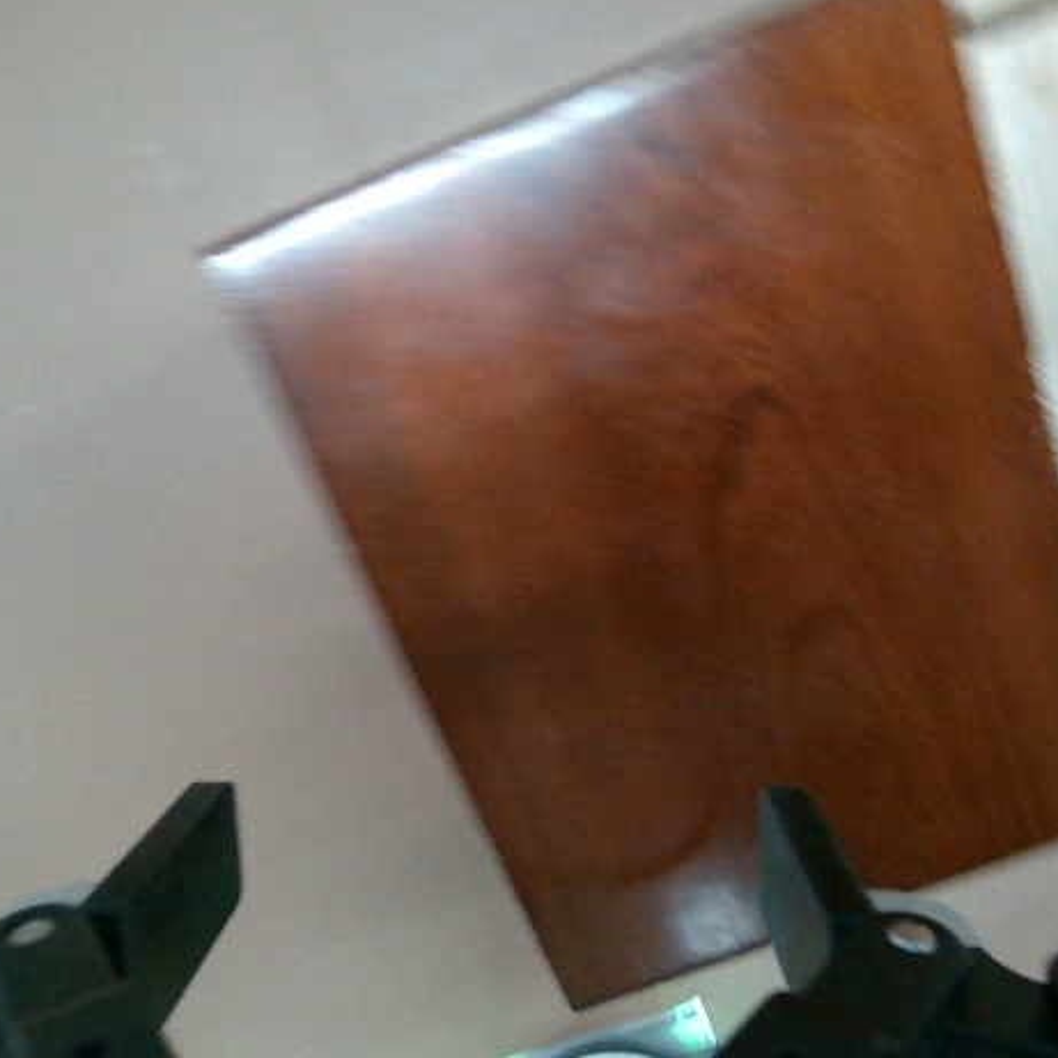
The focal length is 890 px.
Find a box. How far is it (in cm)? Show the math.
Position in the image: (701, 556)
Edge pixels: (395, 638), (1034, 374)
Span in the image = √((1034 - 395)² + (638 - 374)²) = 691 px
True span ≈ 25.2 cm
Depth = focal length × true span / span in the image = 890 × 25.2 / 691 = 32.5 cm
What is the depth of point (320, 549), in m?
0.541
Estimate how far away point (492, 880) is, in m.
0.607
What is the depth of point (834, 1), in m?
0.283
